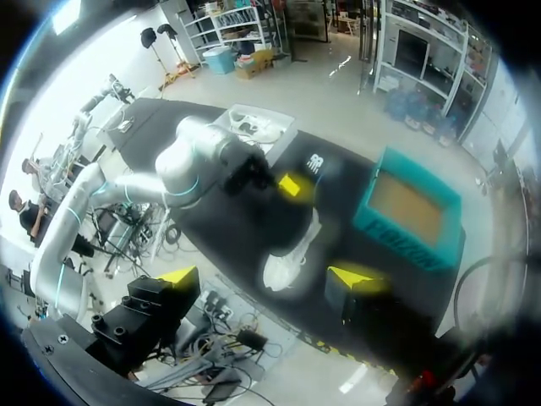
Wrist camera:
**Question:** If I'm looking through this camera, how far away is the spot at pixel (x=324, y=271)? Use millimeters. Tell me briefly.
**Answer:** Close to 532 millimeters.

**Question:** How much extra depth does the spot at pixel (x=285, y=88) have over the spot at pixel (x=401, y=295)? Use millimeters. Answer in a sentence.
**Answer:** The spot at pixel (x=285, y=88) is farther by 1879 millimeters.

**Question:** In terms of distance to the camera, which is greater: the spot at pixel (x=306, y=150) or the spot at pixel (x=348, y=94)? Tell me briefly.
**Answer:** Looks like the spot at pixel (x=348, y=94).

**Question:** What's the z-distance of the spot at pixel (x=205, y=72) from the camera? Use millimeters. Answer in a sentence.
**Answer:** It's roughly 3320 millimeters from the lens.

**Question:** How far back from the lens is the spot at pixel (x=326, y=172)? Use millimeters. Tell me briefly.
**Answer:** Depth: 682 millimeters.

